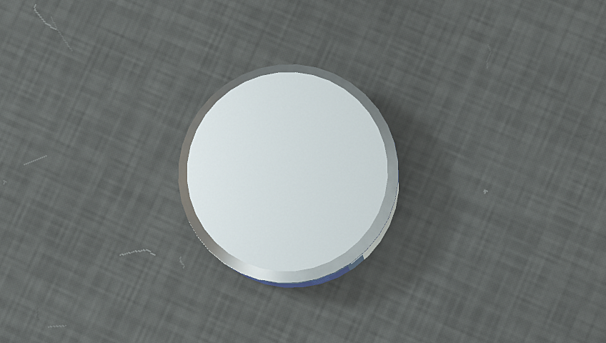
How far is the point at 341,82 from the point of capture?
57.2 cm

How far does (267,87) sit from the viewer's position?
57.1cm

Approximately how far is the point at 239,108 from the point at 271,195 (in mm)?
36

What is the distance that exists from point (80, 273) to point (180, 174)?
0.066m

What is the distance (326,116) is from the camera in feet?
1.864

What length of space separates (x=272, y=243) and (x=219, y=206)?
0.082 feet

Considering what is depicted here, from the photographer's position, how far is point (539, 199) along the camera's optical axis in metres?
0.593

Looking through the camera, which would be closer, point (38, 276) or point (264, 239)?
point (264, 239)

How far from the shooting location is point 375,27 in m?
0.608

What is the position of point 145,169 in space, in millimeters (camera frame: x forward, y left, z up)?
(606, 64, 1)

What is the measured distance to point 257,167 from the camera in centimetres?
56.7

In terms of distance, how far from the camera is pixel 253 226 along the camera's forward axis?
564 millimetres

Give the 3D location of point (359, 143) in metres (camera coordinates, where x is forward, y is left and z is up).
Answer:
(0.566, -0.022, 0.011)

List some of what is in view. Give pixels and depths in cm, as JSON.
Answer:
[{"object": "can", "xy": [289, 176], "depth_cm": 56.6}]

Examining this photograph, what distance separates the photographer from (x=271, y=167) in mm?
567

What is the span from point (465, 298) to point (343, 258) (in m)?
0.059

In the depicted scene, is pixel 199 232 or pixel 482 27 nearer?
pixel 199 232
